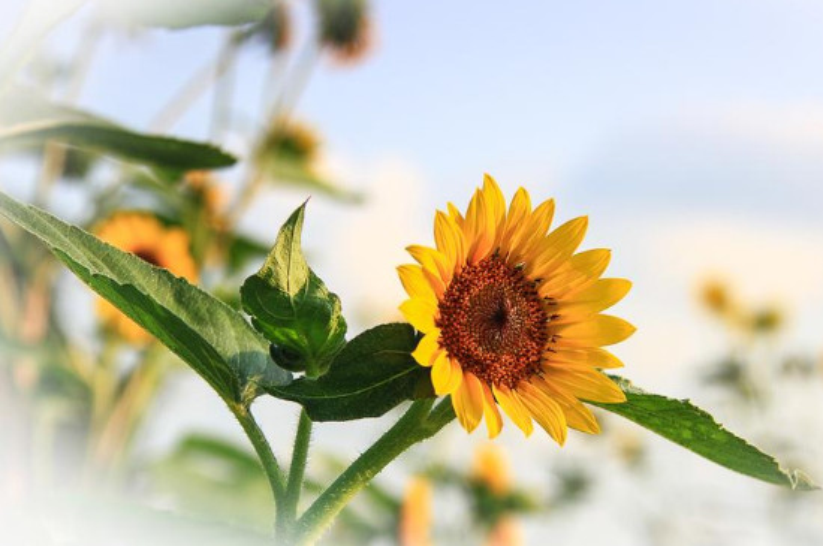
Camera-wise, the green stem near [295, 477] or the brown disc floret near [494, 322], which is closer?
=> The green stem, by the look of it.
Is the yellow petal near [594, 332] more distant from the camera than 70 inches? Return a boolean.
=> False
In the actual world, the sunflower near [515, 316] is how far from the green leaf near [295, 305], in inches?
=> They're about 5.2 inches apart.
Given 40 inches, is the sunflower near [515, 316] nearer the camera than that? Return a boolean.
=> True
Report the point-to-point distance between the brown disc floret near [494, 322] and the yellow petal near [594, 332]. In inches, please.
=> Estimated: 2.0 inches.
What's the distance to the green leaf near [295, 305] from the camera position, in inches?
=> It's about 27.6 inches away.
